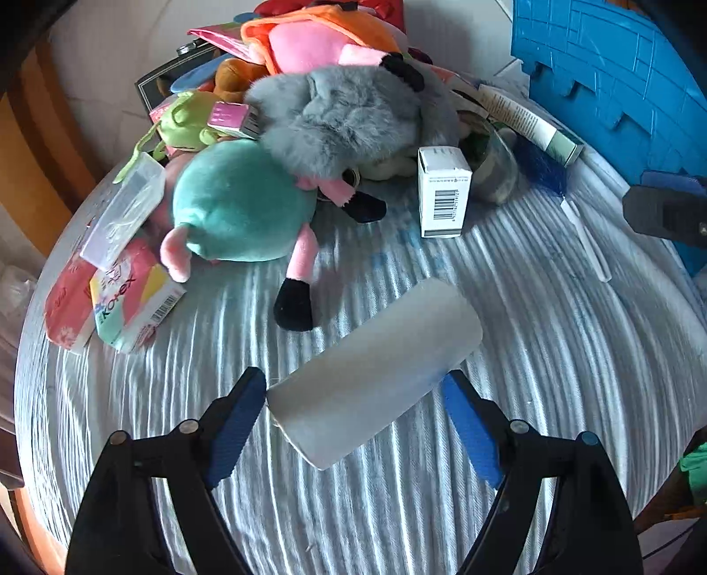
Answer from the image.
### farther from camera: the spot at (x=307, y=409) than the spot at (x=477, y=185)? (Y/N)
N

### Which one is deeper in the image, the spot at (x=261, y=182) or the spot at (x=461, y=428)? Answer in a sentence.
The spot at (x=261, y=182) is farther.

### The spot at (x=368, y=251) — depth? Answer in a sentence.
It's about 18.9 cm away.

### the depth at the spot at (x=259, y=113)? Tell me briefly.
12.3 cm, roughly.

